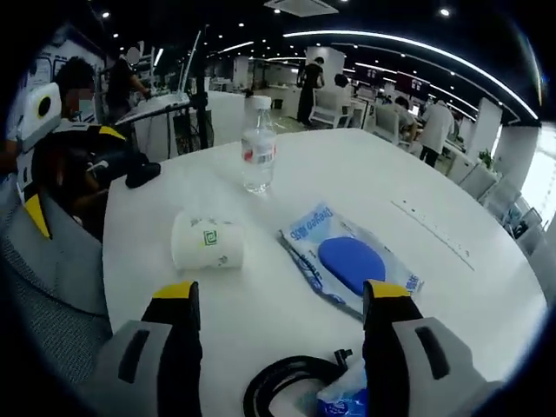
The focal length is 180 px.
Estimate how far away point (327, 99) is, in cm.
254.2
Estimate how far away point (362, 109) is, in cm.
301.9
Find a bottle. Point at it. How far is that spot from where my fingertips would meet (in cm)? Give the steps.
Where the fingertips would meet: pixel (296, 279), depth ≈ 12.8 cm
Bottle: pixel (259, 135), depth ≈ 28.1 cm
Forward = object depth − fingertip depth = 28.1 − 12.8 = 15.3 cm
Right of the fingertips ≈ -4.6 cm
Down from the fingertips ≈ -16.9 cm
Distance = √(forward² + right² + down²) = √(15.3² + (-4.6)² + (-16.9)²) = 23.3 cm
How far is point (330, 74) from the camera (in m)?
4.341
